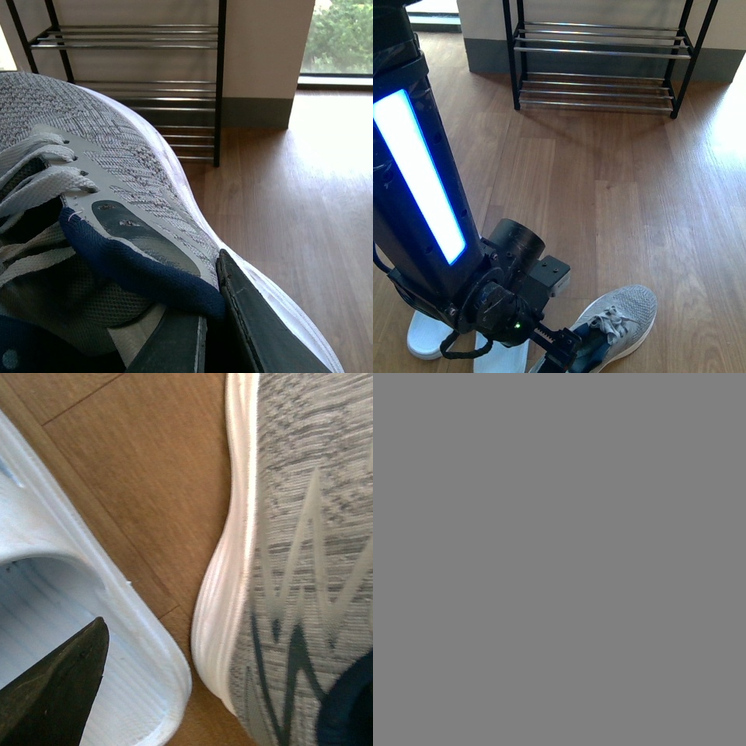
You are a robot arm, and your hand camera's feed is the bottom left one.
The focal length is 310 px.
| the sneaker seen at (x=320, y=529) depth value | 89 mm. |
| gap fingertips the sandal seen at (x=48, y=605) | 83 mm. |
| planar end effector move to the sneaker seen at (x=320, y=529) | 25 mm to the right; 33 mm up. |
